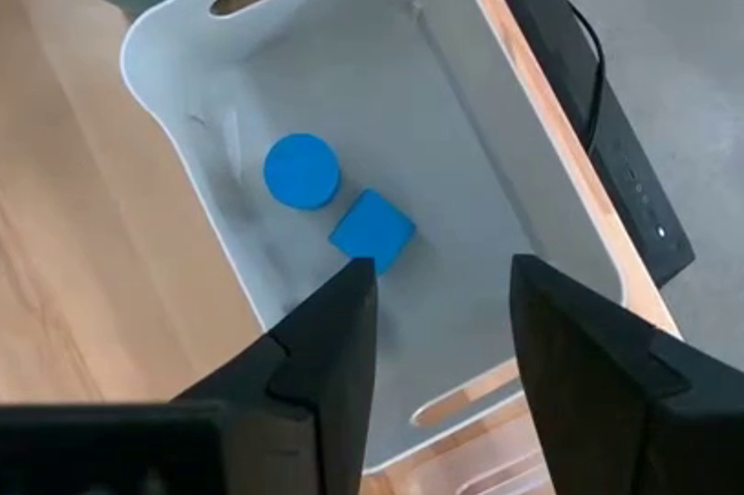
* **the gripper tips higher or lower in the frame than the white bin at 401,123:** lower
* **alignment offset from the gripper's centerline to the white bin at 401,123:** left 0.007 meters / down 0.028 meters
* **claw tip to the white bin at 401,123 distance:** 0.211 meters
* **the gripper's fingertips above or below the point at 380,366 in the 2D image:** above
